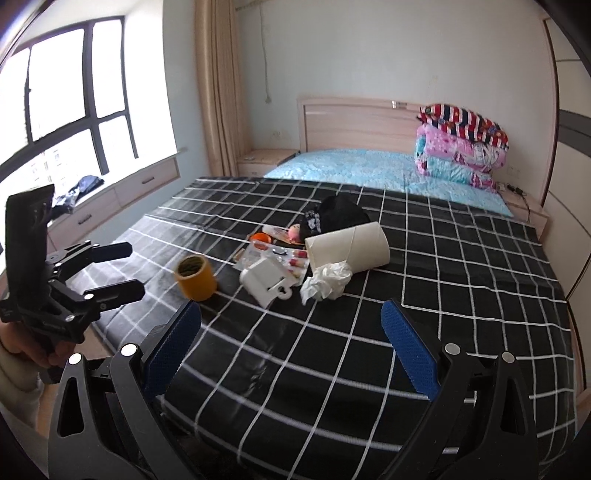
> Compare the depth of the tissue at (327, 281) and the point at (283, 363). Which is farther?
the tissue at (327, 281)
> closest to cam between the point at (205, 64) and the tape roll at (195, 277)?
the tape roll at (195, 277)
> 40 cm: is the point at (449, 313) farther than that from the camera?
no
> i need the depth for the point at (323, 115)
~165.1 cm
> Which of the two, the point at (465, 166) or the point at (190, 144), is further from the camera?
the point at (190, 144)
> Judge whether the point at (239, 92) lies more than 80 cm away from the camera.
yes
